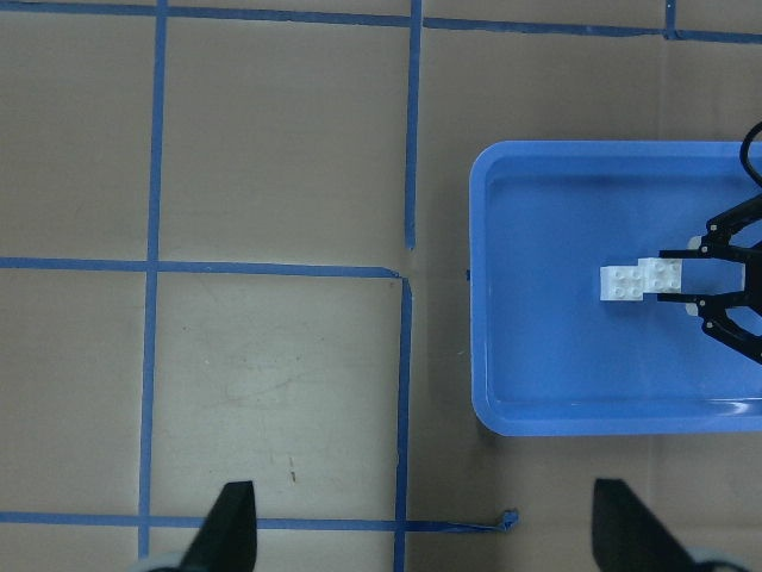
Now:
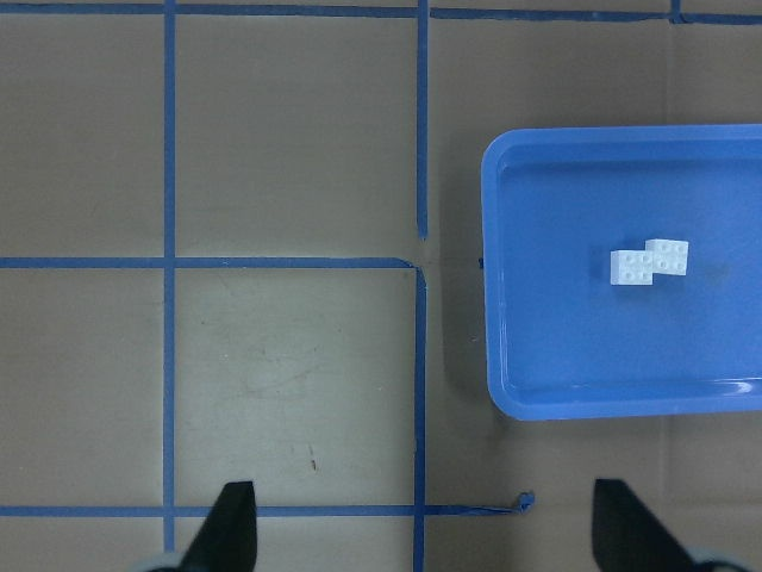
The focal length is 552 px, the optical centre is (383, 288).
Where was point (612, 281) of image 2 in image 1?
[601, 297]
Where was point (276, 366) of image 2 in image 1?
[258, 374]
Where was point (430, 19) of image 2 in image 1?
[423, 29]
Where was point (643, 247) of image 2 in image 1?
[634, 263]
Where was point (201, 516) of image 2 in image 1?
[177, 526]
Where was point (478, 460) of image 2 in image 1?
[461, 476]
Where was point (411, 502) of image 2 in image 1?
[392, 517]
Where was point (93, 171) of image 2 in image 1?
[78, 172]
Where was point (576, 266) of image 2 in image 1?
[565, 280]
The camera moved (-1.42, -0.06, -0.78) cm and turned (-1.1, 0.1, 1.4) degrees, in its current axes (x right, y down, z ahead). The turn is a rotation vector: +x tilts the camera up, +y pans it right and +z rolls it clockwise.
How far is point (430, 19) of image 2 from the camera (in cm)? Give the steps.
Match in image 1: (423, 29)
Lens distortion: small
With the camera's turn undone = (423, 29) rotated by (1.1, -0.1, -1.4) degrees = (416, 15)
Parallax in x = 416 - 430 = -14 px
Pixels from centre = 416 - 383 = 33 px
Depth = (focal length * move right - pixels from centre * move ahead) / parallax = (552 * (-1.42) - 33 * (-0.78)) / (-14) = (-783.84 - (-25.74)) / (-14) = -758.1 / (-14) = 54.1 cm
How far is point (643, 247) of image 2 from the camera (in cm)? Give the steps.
Match in image 1: (634, 263)
Lens distortion: small
With the camera's turn undone = (634, 263) rotated by (1.1, -0.1, -1.4) degrees = (632, 246)
Parallax in x = 632 - 643 = -11 px
Pixels from centre = 632 - 383 = 249 px
Depth = (focal length * move right - pixels from centre * move ahead) / parallax = (552 * (-1.42) - 249 * (-0.78)) / (-11) = (-783.84 - (-194.22)) / (-11) = -589.62 / (-11) = 53.6 cm
